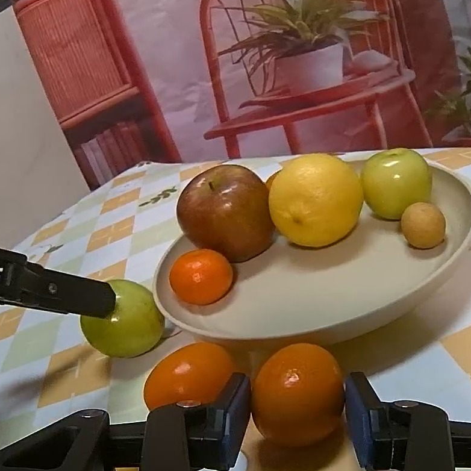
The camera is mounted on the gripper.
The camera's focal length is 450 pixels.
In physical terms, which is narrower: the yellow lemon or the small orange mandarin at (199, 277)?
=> the small orange mandarin
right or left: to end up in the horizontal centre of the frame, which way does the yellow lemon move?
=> left
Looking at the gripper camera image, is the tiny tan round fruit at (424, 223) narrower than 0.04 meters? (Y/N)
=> Y
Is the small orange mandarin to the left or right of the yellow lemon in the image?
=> left
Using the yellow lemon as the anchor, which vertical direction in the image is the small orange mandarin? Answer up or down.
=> down
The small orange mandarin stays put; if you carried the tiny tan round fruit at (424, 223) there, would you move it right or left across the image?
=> left
